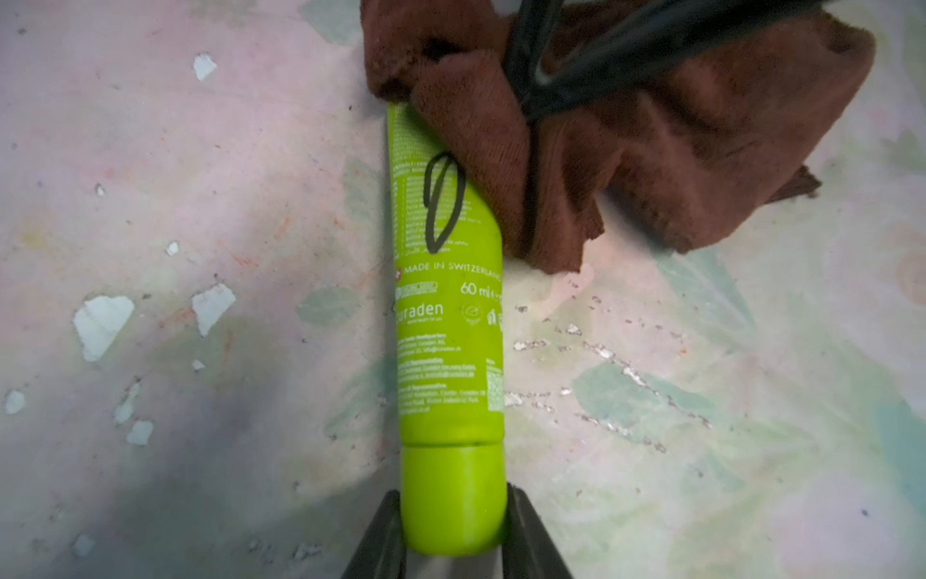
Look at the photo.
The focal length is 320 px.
- jaw tips to the toothpaste tube at (449, 351) forward along the approach axis: 0.009m
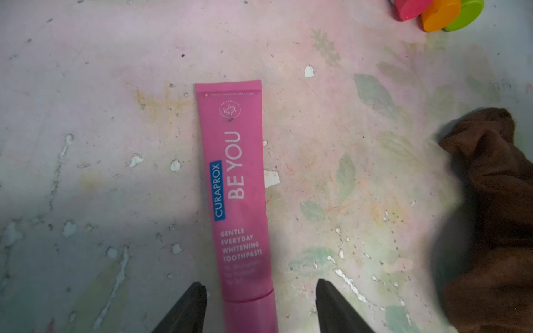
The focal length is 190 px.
- jaw tips to the toothpaste tube at (236, 187) forward along the approach axis: 0.030m
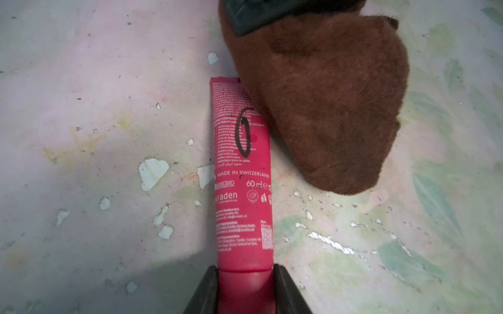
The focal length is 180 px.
- jaw tips to the toothpaste tube forward along the approach axis: 0.018m
